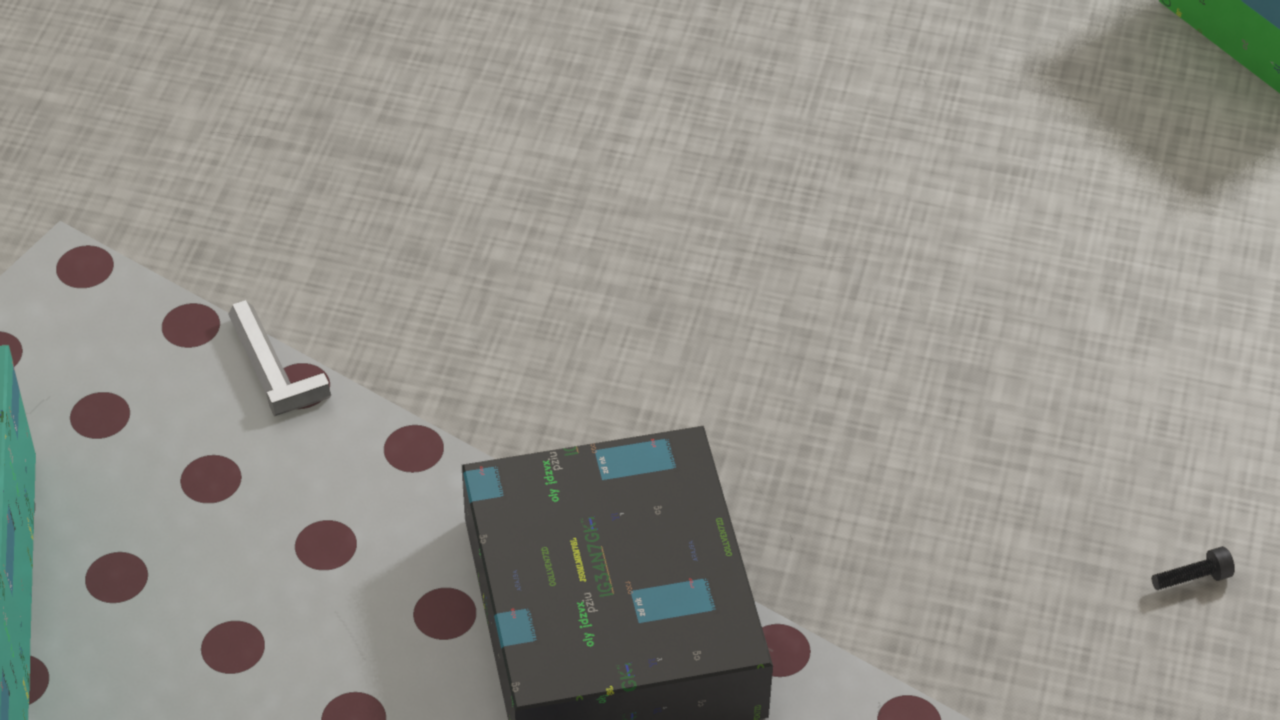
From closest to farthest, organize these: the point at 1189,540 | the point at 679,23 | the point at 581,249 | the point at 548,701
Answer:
the point at 548,701, the point at 1189,540, the point at 581,249, the point at 679,23

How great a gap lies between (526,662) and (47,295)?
223mm

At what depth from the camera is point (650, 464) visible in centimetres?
83.0

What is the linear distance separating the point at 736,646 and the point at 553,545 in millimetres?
61

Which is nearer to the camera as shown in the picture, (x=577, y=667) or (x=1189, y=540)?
(x=577, y=667)

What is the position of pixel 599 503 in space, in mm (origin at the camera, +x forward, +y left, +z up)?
(821, 12, -41)

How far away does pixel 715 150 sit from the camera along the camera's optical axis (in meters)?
0.950

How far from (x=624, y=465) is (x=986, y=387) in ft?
0.419

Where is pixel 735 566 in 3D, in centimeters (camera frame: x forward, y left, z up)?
(80.7, -2.7, -5.8)

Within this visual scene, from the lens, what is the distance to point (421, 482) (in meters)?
0.860

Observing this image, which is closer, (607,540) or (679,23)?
(607,540)

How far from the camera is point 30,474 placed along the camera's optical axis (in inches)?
33.42

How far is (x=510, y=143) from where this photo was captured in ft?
3.122

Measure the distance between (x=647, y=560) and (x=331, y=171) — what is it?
207 mm

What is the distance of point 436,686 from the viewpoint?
81.4 centimetres

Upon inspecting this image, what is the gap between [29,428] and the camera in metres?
0.855

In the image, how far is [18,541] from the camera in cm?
81.3
